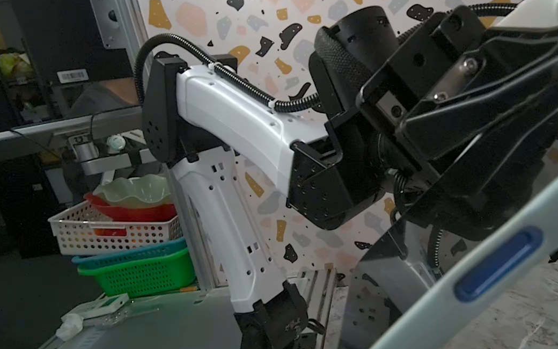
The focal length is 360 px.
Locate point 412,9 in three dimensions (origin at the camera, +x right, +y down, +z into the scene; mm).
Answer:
(254, -293, 656)

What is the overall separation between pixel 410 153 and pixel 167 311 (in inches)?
30.43

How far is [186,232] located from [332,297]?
342mm

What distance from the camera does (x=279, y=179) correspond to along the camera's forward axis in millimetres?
329

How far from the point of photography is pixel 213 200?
1.533 feet

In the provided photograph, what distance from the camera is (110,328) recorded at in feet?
2.698

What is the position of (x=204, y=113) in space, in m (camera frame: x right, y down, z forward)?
(-0.070, -0.057, 0.397)

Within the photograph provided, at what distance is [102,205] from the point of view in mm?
910

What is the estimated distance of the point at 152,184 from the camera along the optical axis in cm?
92.5

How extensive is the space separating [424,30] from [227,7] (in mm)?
633

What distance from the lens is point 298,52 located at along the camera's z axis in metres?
0.727

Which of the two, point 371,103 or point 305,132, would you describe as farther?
point 305,132

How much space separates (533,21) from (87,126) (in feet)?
2.865

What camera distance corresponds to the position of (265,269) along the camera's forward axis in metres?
0.476

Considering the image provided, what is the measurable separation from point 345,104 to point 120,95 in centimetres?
77.5

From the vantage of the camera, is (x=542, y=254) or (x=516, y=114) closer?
(x=542, y=254)

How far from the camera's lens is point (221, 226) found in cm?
46.8

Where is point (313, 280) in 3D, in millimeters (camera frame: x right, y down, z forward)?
(79, 217, 786)

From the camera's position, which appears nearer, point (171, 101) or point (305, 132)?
point (305, 132)

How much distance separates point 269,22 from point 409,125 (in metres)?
0.633

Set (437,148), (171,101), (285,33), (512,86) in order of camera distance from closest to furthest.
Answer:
(512,86)
(437,148)
(171,101)
(285,33)

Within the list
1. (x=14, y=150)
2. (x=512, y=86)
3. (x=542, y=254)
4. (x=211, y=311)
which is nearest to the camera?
(x=542, y=254)

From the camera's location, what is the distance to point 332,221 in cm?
29.8
